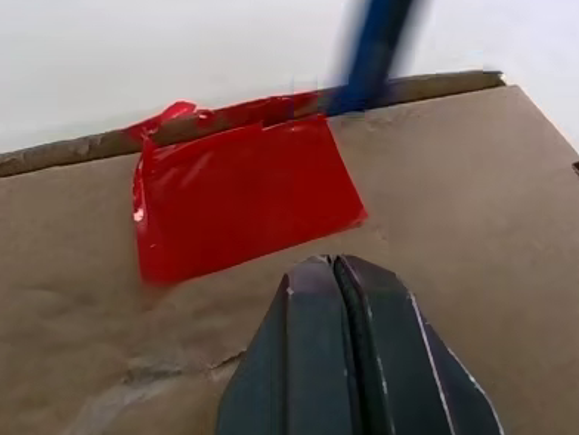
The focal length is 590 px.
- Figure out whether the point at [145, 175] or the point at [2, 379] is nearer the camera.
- the point at [2, 379]
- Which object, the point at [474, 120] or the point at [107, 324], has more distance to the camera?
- the point at [474, 120]
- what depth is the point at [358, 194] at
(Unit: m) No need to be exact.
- around 0.12 metres
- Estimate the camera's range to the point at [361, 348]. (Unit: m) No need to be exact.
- around 0.07 metres
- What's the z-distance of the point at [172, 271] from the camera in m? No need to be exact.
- around 0.10 metres
